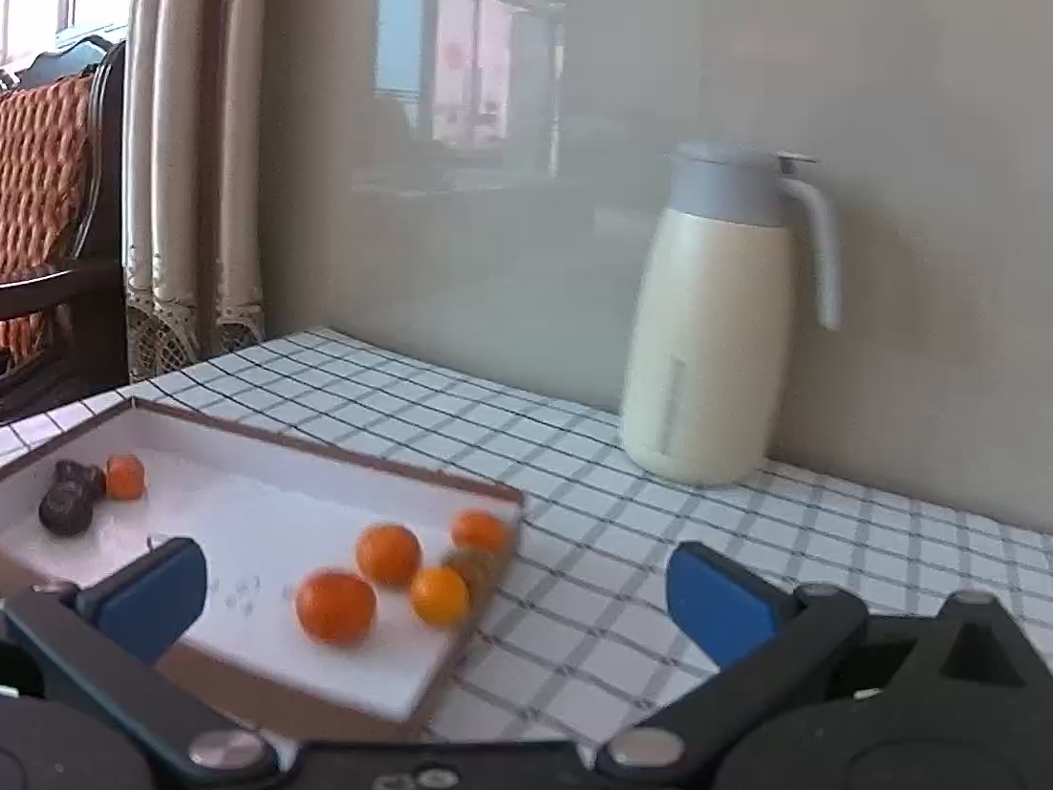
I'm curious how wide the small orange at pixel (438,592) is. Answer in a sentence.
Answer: The breadth of the small orange at pixel (438,592) is about 33 millimeters.
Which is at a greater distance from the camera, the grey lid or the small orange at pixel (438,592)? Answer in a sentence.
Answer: Of the grey lid and the small orange at pixel (438,592), the one with the larger depth is the grey lid.
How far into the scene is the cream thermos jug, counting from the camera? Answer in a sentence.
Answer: The distance from the camera to the cream thermos jug comes out to 518 millimeters.
